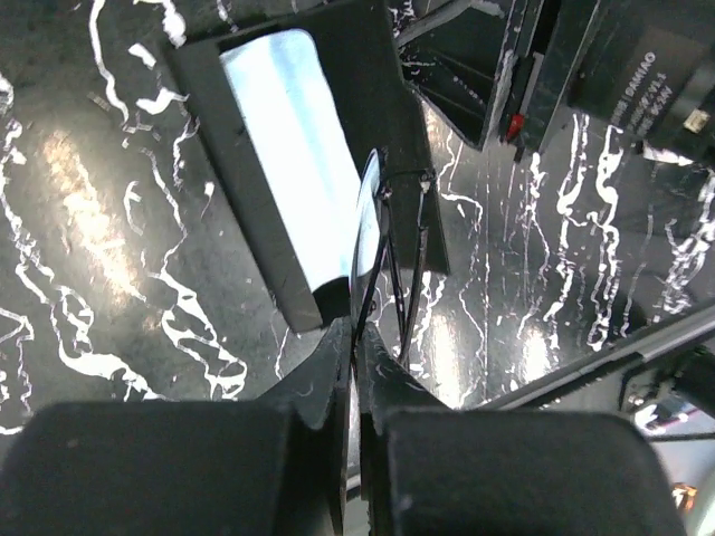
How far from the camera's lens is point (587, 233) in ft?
1.201

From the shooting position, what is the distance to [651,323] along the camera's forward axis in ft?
1.532

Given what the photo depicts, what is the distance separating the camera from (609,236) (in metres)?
0.379

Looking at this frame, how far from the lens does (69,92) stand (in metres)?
0.193

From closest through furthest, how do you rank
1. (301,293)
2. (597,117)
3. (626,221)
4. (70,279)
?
(597,117) → (70,279) → (301,293) → (626,221)

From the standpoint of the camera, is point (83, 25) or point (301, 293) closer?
point (83, 25)

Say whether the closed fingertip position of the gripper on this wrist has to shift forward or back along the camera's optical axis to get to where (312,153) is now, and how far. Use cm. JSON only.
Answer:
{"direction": "forward", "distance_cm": 9.7}

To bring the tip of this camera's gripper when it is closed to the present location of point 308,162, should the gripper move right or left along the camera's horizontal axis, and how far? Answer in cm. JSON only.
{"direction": "left", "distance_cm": 2.7}

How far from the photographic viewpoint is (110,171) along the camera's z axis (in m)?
0.212

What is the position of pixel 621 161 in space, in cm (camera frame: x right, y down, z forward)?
(21.1, -8.9, 34.7)

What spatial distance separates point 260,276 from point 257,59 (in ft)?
0.394

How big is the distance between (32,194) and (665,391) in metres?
0.643

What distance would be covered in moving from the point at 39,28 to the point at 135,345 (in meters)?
0.163

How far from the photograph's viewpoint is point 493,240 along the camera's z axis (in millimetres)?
328

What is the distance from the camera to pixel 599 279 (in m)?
0.398

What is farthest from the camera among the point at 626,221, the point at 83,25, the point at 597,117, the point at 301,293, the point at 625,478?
the point at 626,221

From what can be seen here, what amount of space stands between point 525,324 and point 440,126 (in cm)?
20.1

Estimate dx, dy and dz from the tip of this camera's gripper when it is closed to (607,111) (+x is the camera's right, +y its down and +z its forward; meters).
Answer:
(0.092, -0.078, 0.007)

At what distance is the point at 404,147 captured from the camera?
0.260m

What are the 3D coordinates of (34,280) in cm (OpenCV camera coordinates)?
(-16.5, 0.4, 21.9)

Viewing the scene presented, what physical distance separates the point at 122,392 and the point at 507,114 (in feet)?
0.857

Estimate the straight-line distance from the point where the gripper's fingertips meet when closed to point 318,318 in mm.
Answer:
149

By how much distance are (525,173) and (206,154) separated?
21.8cm

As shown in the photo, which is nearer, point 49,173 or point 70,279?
point 49,173

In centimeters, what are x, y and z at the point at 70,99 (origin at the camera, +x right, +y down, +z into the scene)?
(-13.0, -7.8, 19.5)

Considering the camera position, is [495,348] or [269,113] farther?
[495,348]

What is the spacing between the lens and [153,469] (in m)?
0.031
